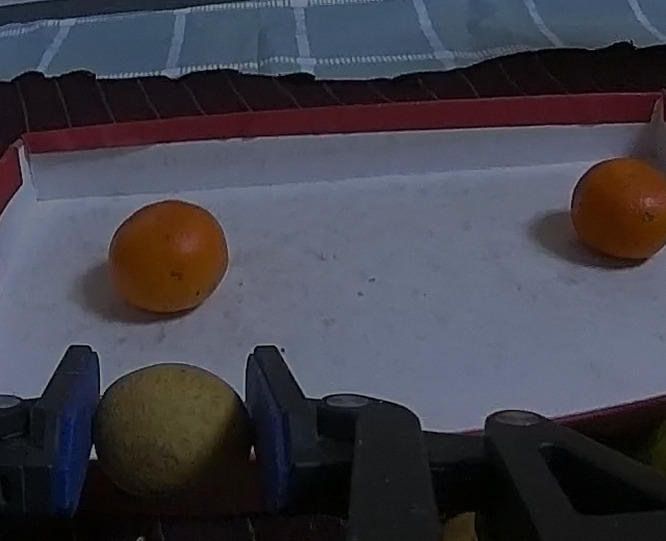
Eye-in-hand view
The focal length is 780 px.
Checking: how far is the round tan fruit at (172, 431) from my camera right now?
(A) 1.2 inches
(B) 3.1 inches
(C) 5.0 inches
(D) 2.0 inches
(C) 5.0 inches
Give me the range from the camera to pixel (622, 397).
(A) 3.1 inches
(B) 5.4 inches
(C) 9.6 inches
(C) 9.6 inches
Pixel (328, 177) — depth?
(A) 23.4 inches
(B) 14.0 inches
(B) 14.0 inches
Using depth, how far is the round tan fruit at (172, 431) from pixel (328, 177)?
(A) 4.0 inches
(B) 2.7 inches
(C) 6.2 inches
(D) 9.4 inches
(D) 9.4 inches
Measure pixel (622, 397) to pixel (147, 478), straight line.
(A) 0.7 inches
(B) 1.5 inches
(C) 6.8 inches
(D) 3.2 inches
(C) 6.8 inches
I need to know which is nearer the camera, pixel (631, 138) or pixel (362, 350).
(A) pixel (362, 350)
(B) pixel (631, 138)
(A) pixel (362, 350)
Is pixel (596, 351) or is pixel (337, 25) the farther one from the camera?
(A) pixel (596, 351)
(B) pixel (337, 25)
(B) pixel (337, 25)
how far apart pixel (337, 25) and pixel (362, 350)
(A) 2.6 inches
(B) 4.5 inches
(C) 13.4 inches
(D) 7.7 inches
(C) 13.4 inches
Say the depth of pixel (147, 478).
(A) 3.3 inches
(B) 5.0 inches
(B) 5.0 inches
